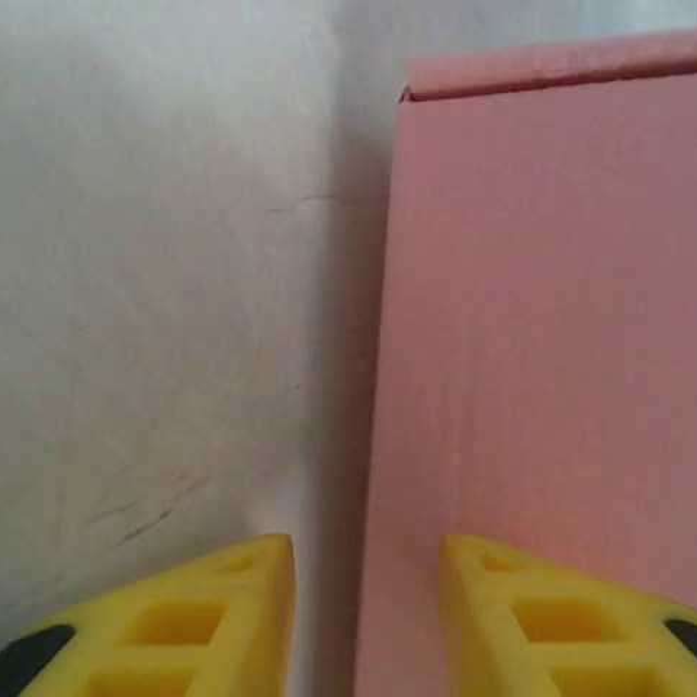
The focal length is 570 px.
Question: is it lined up with the salmon-pink cardboard paper box at pixel (606, 398) within 3.1 centimeters or not
Answer: No

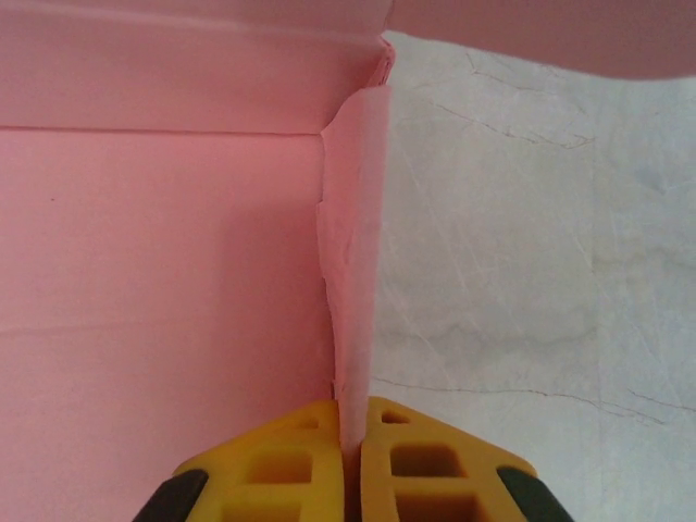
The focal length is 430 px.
Question: is it lined up with the salmon-pink cardboard paper box at pixel (191, 146) within 3 centimeters or not
Answer: No

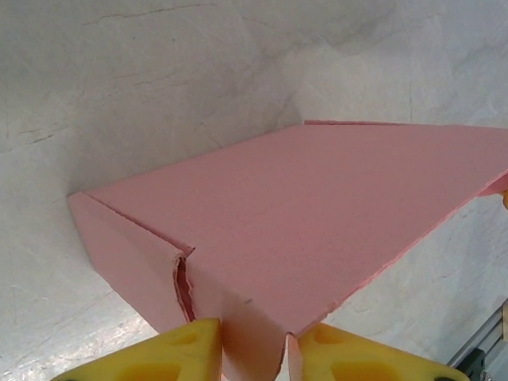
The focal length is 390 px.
Question: is it lined up with the salmon-pink cardboard paper box at pixel (255, 234) within 2.5 centimeters or not
Answer: Yes

